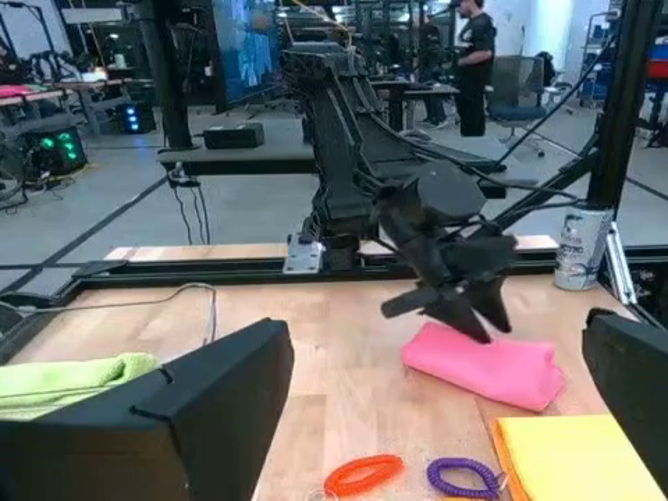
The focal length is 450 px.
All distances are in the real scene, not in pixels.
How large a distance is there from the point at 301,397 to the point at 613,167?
1.660ft

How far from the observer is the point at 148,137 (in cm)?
480.3

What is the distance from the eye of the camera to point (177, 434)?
6.5 centimetres

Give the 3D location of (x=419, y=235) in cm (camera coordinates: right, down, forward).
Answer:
(8.5, -1.4, 43.8)

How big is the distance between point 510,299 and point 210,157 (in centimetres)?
77.2

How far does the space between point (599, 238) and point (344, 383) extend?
15.50 inches

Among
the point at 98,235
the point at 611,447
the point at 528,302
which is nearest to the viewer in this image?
the point at 611,447

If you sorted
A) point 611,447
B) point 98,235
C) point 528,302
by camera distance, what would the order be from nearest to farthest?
point 611,447, point 528,302, point 98,235

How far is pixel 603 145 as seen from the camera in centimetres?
57.7

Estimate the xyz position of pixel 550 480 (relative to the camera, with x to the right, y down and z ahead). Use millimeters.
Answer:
(175, 187, 344)

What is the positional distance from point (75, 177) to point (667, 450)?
440.2 cm

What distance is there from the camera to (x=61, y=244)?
272.5cm

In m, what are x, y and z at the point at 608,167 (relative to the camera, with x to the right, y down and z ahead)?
(0.378, -0.114, 0.583)

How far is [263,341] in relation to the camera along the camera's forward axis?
0.092 metres

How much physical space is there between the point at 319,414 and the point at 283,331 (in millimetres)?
377

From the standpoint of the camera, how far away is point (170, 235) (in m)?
2.689

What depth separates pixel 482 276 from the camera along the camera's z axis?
436mm

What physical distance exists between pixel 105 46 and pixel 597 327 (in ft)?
16.749

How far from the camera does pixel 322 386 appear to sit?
1.599 feet

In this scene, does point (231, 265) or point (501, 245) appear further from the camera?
point (231, 265)

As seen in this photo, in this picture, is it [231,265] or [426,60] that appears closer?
[231,265]

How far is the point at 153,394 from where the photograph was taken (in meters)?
0.069

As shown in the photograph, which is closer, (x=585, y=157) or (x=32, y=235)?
(x=585, y=157)
